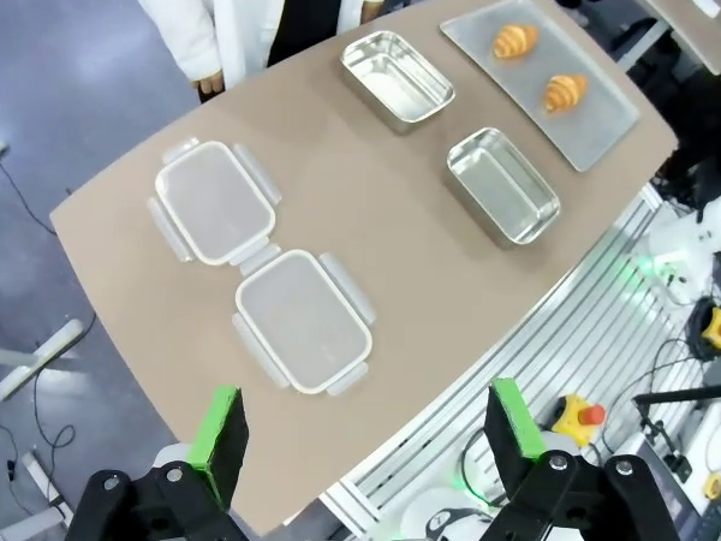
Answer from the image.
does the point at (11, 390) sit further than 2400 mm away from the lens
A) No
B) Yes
A)
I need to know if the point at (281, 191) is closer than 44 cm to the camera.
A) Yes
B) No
B)
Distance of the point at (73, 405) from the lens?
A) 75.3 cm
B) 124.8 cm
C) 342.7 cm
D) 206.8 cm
B)
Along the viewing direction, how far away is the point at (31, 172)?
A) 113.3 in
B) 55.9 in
B)
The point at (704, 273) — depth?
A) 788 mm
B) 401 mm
A)
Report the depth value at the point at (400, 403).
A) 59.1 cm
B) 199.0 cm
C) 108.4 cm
A)
